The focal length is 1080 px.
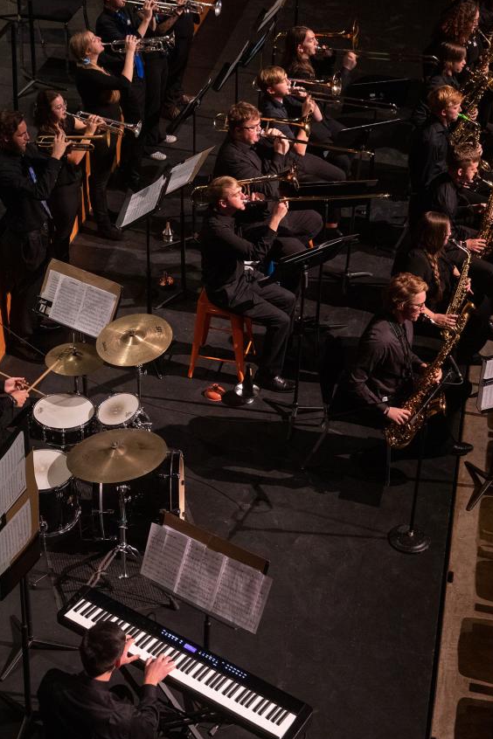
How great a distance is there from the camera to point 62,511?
5886mm

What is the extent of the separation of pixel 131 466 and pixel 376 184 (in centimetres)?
265

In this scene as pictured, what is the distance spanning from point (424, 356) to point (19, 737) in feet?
13.0

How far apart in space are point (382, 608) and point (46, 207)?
3463mm

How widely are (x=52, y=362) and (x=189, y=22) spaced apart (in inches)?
206

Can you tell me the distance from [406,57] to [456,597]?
16.9ft

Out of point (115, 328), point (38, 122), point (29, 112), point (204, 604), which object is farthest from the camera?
point (29, 112)

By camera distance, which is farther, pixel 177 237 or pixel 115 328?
pixel 177 237

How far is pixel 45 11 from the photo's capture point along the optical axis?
30.6 ft

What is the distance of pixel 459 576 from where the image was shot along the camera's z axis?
6.27 metres

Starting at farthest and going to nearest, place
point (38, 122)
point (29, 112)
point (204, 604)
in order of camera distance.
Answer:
point (29, 112) → point (38, 122) → point (204, 604)

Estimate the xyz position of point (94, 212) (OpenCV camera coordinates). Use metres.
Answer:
(-1.23, -1.27, 8.72)

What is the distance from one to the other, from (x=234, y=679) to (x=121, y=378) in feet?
9.88

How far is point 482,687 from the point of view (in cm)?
566

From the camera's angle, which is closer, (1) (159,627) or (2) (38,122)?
(1) (159,627)

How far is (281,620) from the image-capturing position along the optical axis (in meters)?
5.79

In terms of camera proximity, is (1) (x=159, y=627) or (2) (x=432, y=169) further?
(2) (x=432, y=169)

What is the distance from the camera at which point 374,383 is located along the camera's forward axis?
6370mm

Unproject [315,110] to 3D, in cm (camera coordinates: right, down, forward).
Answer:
(55, -207, 871)

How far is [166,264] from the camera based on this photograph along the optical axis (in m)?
8.46

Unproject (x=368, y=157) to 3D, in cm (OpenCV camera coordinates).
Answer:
(108, -188, 966)

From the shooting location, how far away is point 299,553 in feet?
20.4

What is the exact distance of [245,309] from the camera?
694 cm
